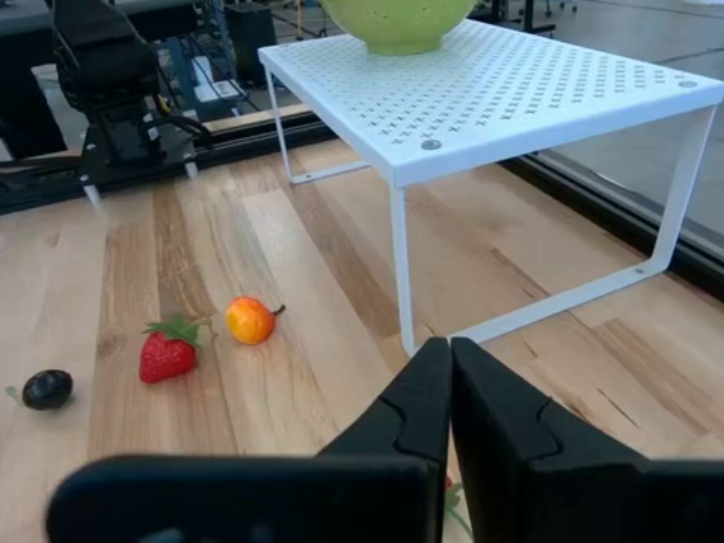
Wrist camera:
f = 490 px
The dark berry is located 11.5 inches from the end effector's fingertips.
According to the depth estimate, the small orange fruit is 12.8 inches from the camera.
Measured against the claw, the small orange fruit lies left.
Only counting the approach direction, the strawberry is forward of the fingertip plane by 6.7 inches.
